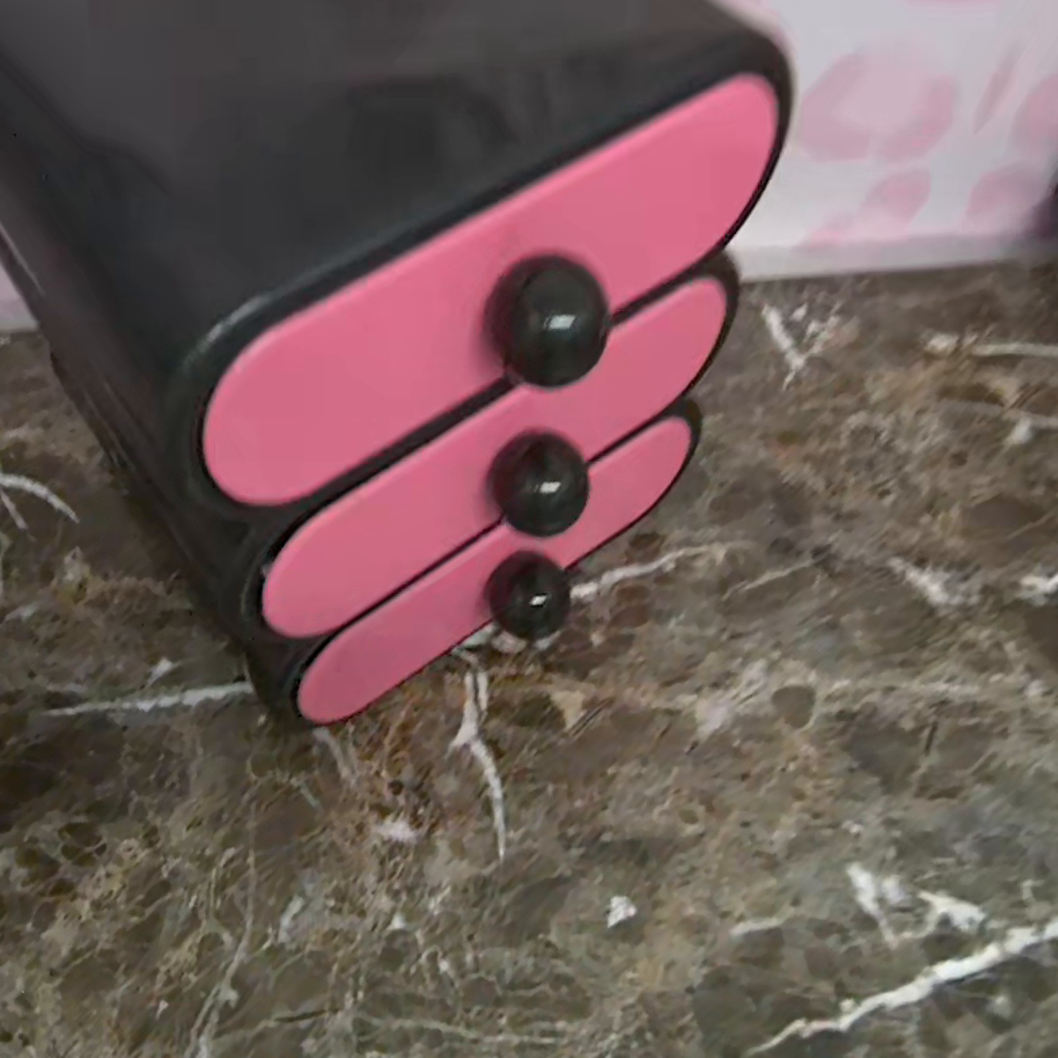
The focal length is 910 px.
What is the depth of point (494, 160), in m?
0.20
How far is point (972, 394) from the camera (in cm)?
41.3
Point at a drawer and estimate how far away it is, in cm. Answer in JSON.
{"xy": [417, 506], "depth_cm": 26.8}
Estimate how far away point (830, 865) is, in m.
0.32
